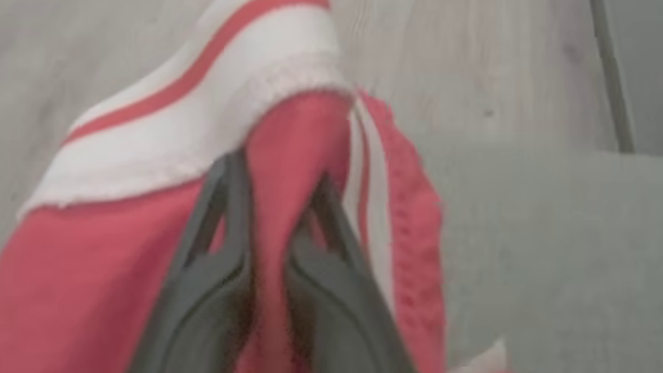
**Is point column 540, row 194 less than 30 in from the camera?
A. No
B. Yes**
B

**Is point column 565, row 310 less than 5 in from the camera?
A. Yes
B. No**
B

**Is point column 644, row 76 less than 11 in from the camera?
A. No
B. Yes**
A

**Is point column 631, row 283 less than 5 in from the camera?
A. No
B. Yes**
A

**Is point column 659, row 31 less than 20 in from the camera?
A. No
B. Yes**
A

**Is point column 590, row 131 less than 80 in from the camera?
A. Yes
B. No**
A

